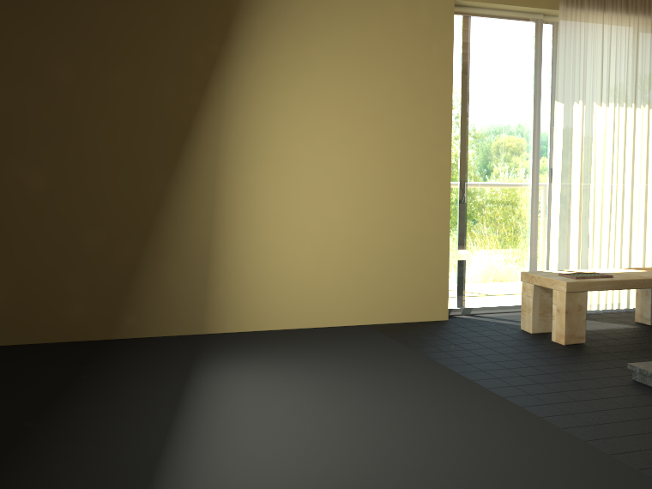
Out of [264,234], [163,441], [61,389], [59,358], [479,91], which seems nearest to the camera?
[163,441]

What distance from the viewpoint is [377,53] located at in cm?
520

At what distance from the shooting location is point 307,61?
5050 mm

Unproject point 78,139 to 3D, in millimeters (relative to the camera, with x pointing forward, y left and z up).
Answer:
(4658, 1508, 642)

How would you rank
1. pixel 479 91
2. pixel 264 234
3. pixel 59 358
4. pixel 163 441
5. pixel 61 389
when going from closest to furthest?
pixel 163 441 < pixel 61 389 < pixel 59 358 < pixel 264 234 < pixel 479 91

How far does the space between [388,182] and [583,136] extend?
64.4 inches

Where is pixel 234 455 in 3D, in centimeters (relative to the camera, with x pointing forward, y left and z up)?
(289, 34, -79)

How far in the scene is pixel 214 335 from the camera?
4966 mm

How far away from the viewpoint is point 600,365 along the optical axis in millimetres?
4280

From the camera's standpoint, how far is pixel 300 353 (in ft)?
14.7

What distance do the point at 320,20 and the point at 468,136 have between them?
1449mm

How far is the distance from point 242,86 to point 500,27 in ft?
6.90

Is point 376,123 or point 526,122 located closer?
point 376,123

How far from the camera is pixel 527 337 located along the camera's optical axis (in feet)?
16.4

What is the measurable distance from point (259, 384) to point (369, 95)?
2287 millimetres

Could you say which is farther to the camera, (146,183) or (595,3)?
(595,3)

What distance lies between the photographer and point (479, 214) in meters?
5.75

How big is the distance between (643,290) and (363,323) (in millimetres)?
2045

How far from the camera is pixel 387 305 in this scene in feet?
17.7

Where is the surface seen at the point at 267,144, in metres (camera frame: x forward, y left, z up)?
(5.02, 0.39, 0.66)

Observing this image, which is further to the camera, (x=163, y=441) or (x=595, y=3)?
(x=595, y=3)

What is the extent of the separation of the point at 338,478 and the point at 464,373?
156cm

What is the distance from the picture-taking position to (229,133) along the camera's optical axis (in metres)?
4.94
